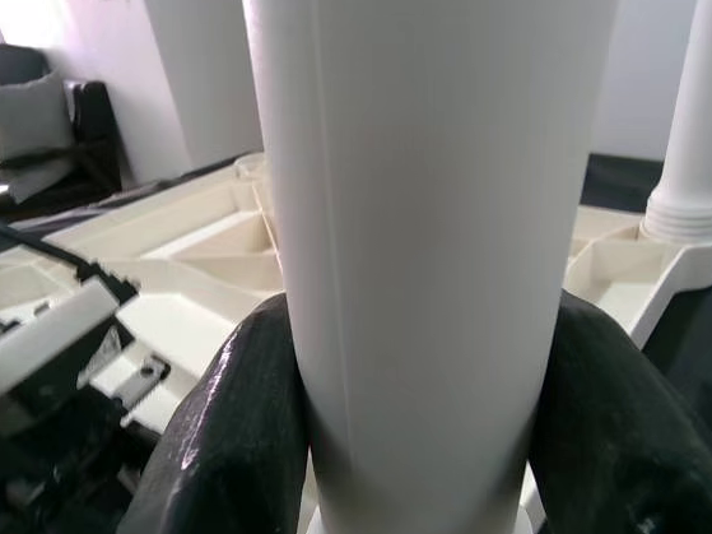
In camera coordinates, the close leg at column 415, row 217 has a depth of 5.5 cm.
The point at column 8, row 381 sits 14.8 cm from the camera.
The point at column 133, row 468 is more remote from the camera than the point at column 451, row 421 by 16.4 cm.
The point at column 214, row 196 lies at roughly 54.3 cm from the camera.
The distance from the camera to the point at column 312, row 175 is 5.7 cm.
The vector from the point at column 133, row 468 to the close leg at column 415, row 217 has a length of 22.2 cm.
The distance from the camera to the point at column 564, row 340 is 6.8 cm.
